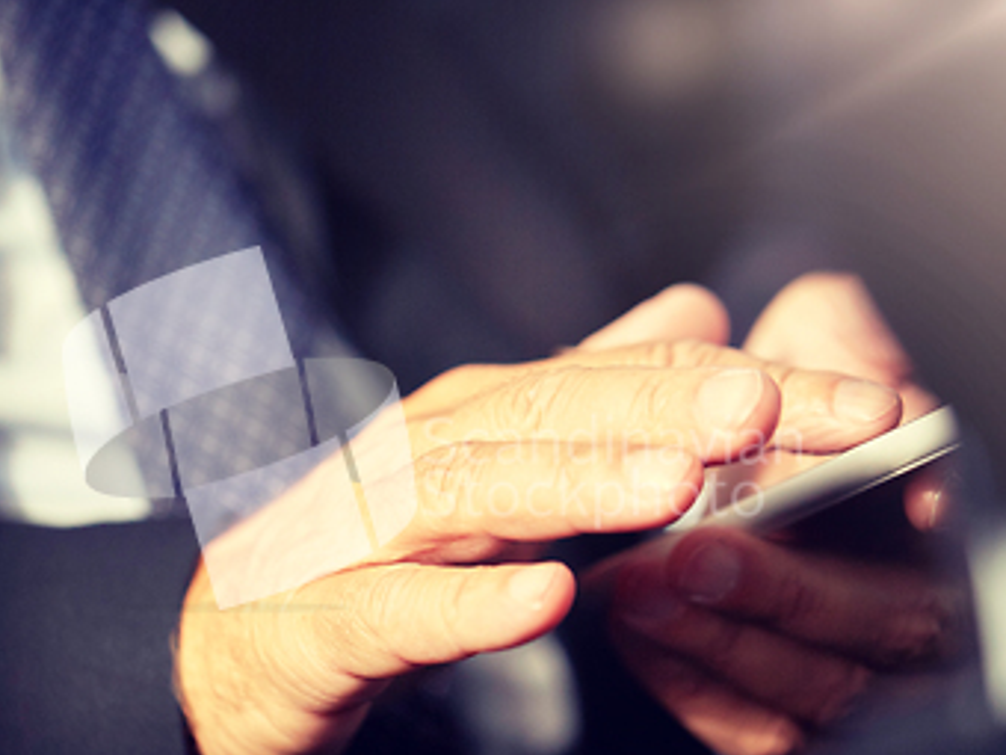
the depth at the smartphone at (832,478)? In cm, please. Roughly is fine. Write numbers in words.
Answer: Twenty-six centimetres
